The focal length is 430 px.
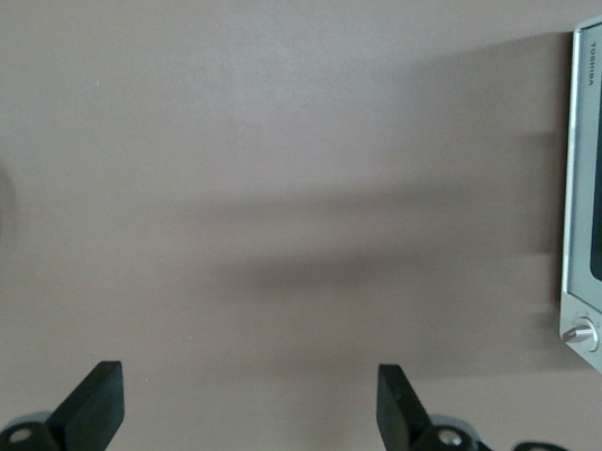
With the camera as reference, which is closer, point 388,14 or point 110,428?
point 110,428

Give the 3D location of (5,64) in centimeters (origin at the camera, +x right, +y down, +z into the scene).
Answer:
(-34.9, -19.0, 48.9)

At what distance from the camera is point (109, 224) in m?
0.532

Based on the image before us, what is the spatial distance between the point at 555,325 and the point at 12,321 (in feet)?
2.319

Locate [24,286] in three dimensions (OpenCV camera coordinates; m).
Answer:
(-0.361, 0.080, 0.549)

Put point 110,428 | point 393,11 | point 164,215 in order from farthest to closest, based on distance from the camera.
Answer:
point 164,215 > point 393,11 > point 110,428

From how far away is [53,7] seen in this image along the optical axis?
476 mm

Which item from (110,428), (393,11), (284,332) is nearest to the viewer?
(110,428)

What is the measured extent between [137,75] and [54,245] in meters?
0.239

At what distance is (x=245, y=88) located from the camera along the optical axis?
1.633 ft

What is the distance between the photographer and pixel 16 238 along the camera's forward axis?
1.755 feet

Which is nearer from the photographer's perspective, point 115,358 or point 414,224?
point 414,224

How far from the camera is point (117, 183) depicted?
1.708 feet

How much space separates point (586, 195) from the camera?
48.5 centimetres

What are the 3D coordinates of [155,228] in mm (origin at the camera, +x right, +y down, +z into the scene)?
(-181, 3, 533)

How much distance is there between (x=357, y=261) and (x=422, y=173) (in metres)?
0.133

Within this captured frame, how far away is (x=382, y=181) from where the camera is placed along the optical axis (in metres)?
0.522

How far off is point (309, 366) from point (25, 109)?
0.477 meters

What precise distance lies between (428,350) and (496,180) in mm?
233

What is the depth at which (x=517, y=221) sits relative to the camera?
0.533 m

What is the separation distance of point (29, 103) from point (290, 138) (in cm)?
31.5

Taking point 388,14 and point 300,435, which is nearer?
point 388,14

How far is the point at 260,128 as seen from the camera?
0.508 metres
